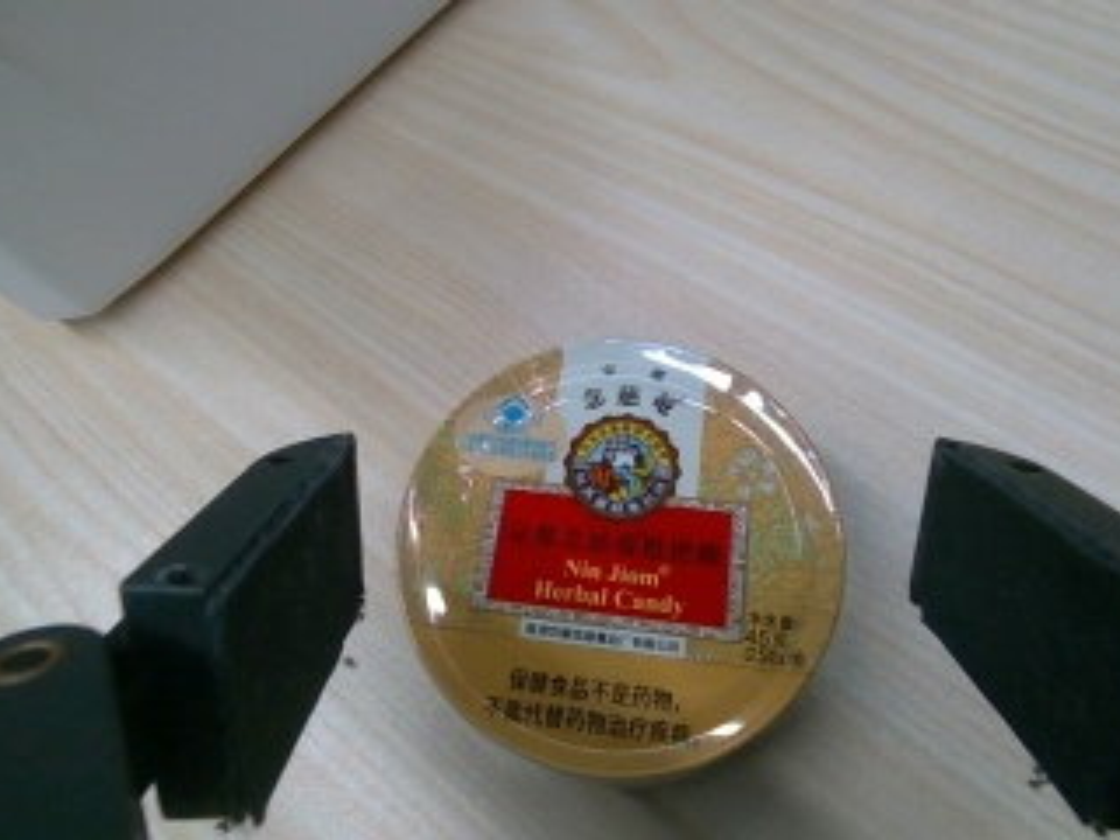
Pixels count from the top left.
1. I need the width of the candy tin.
Probably around 6.8 cm.
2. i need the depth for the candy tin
11.7 cm, roughly.
